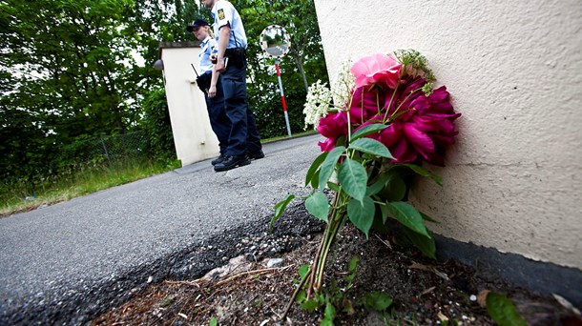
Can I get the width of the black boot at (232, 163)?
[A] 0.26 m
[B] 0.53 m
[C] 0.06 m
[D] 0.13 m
[D]

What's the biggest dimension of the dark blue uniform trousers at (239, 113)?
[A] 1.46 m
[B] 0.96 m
[B]

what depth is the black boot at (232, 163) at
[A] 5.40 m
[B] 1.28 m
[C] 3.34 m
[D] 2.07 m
[C]

